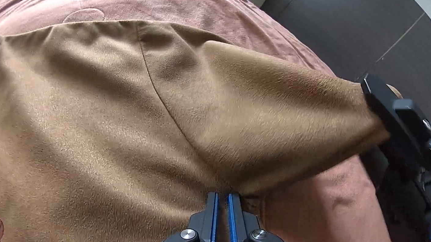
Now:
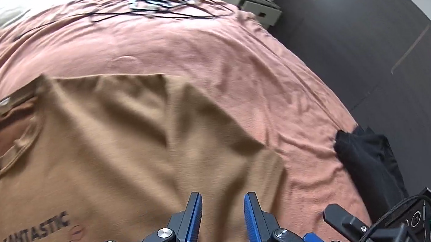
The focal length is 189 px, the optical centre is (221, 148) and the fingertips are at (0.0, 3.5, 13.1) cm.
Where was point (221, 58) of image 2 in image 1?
[202, 10]
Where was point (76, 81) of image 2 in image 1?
[26, 36]
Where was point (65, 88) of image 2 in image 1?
[13, 45]
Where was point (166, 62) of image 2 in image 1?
[134, 12]
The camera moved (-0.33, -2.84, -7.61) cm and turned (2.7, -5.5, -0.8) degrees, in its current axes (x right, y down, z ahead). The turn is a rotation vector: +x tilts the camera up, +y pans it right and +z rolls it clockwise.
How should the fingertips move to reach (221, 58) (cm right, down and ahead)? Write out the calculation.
Same point in image 1: (202, 10)
Lens distortion: too large to triangulate
Depth ≈ 29.9 cm
Right of the camera ≈ 0.0 cm
Down from the camera ≈ -15.6 cm
From the fingertips = (right, down, depth) − fingertips = (0.0, -15.6, 29.9) − (0.0, 3.5, 13.1) = (0.0, -19.1, 16.8) cm
Between the fingers? no
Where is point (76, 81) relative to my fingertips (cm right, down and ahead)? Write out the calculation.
Same point in image 1: (26, 36)
Lens distortion: too large to triangulate
Depth ≈ 18.7 cm
Right of the camera ≈ -19.6 cm
Down from the camera ≈ -9.1 cm
From the fingertips = (right, down, depth) − fingertips = (-19.6, -9.1, 18.7) − (0.0, 3.5, 13.1) = (-19.6, -12.6, 5.6) cm
Between the fingers? no
